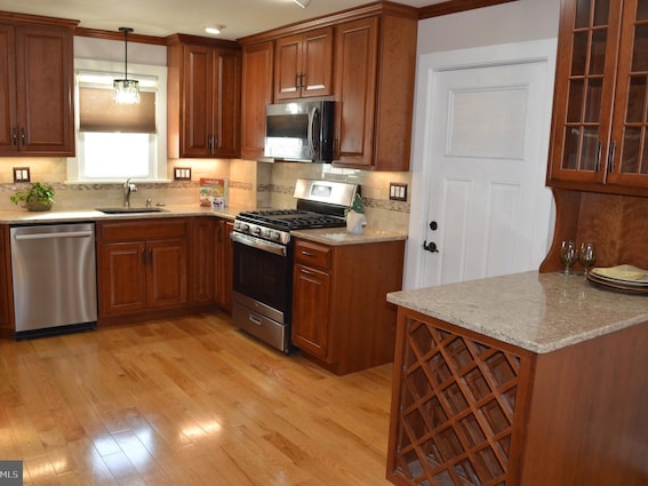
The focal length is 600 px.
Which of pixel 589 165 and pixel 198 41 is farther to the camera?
pixel 198 41

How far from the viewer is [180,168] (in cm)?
564

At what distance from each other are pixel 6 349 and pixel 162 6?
2.64 meters

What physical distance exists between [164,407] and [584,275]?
240 cm

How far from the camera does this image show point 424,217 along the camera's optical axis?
408 centimetres

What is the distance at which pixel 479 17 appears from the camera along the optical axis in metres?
3.59

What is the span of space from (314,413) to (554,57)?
234cm

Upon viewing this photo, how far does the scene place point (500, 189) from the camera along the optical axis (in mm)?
3586

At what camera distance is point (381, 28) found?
3859mm

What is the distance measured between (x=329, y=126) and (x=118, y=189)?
219cm

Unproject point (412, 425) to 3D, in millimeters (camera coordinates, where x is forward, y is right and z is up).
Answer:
(2682, 389, -809)

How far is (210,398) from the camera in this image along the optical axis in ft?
11.8

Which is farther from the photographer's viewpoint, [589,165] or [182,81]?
[182,81]

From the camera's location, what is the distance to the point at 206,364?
4.15 m

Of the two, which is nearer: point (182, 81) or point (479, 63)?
point (479, 63)

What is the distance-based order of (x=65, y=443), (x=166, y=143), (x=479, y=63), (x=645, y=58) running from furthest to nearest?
1. (x=166, y=143)
2. (x=479, y=63)
3. (x=65, y=443)
4. (x=645, y=58)

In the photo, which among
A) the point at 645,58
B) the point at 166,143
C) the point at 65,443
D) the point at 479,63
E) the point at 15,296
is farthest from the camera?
the point at 166,143

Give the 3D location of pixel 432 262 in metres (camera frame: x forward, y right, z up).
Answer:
(4.06, 0.73, -0.13)

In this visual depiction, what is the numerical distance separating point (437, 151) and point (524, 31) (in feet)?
3.02

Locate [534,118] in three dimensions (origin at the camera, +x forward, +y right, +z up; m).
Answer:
(3.34, 1.15, 0.68)

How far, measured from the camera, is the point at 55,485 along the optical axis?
2627 millimetres

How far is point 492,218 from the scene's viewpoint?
3.64 metres

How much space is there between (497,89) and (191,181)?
10.4 feet
